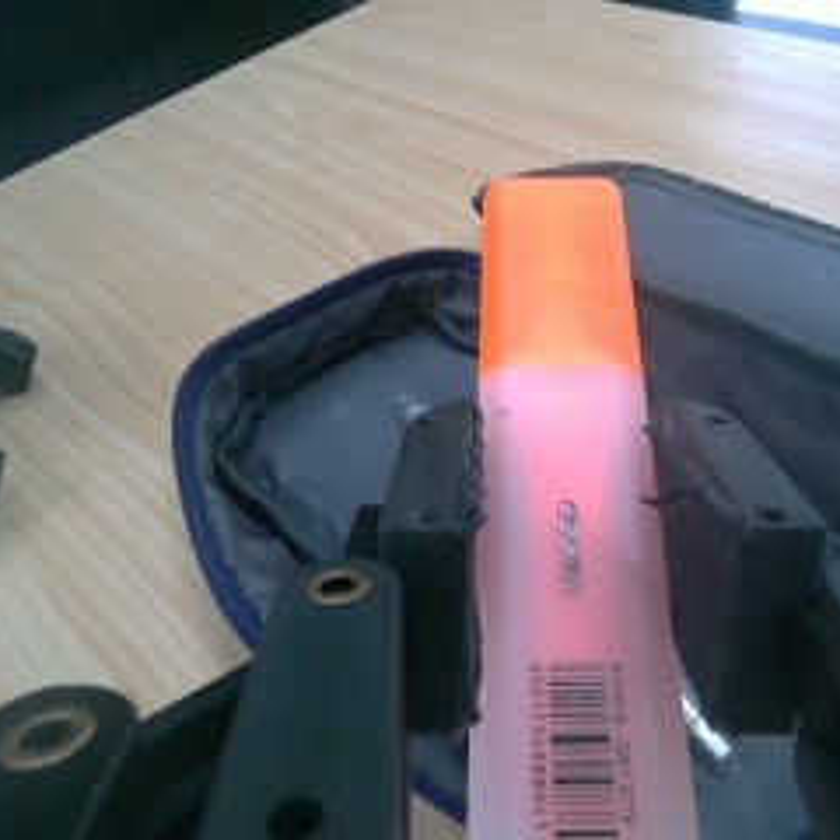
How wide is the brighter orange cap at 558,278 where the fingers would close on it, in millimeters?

about 18 mm

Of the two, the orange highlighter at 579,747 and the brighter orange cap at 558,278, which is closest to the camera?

the orange highlighter

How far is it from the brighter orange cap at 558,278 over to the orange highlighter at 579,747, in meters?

about 0.055 m

